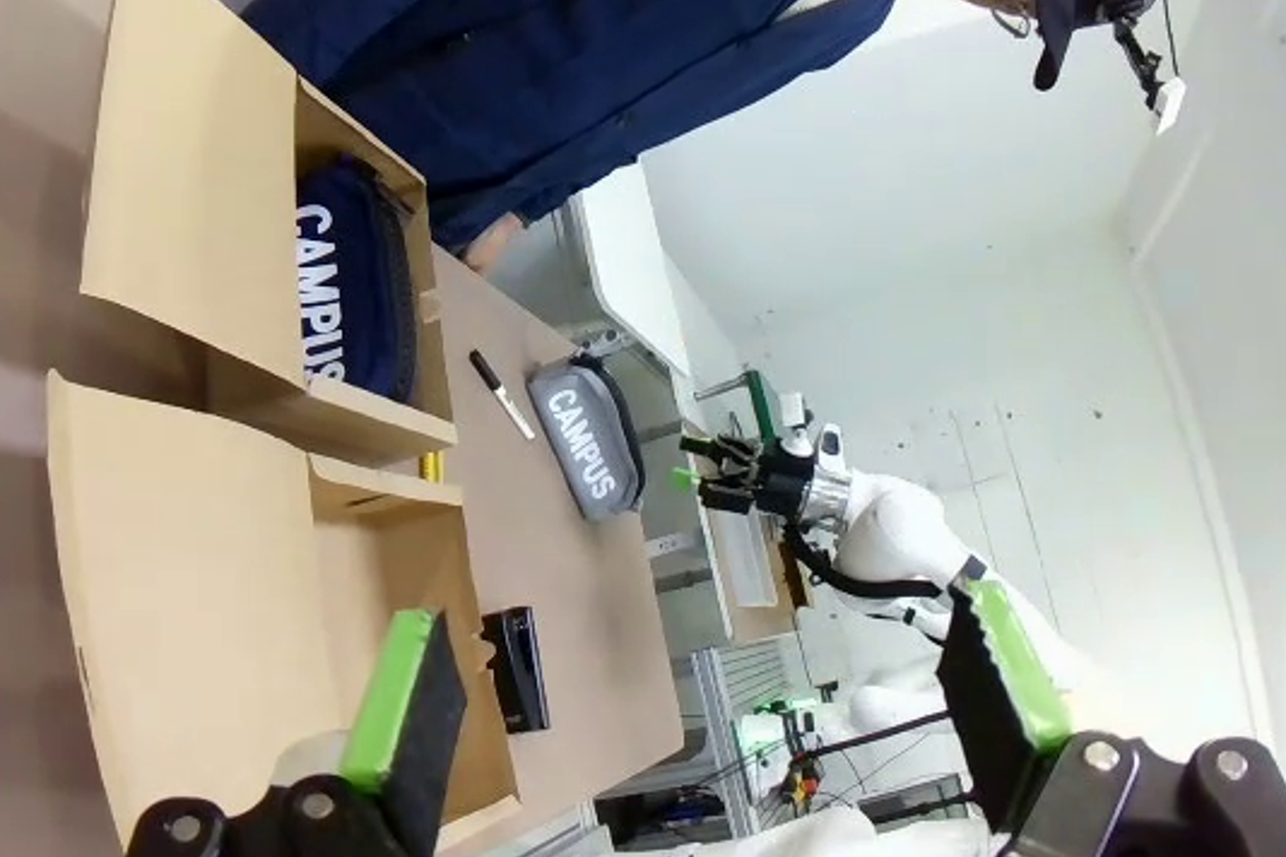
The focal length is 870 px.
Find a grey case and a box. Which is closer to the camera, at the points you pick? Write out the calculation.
Grey case: at (581, 410), depth ≈ 107.4 cm
Box: at (213, 126), depth ≈ 43.8 cm
Compare the depths: 43.8 < 107.4
Closer: box
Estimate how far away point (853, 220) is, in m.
3.342
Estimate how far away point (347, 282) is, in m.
0.606
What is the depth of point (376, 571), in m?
0.636
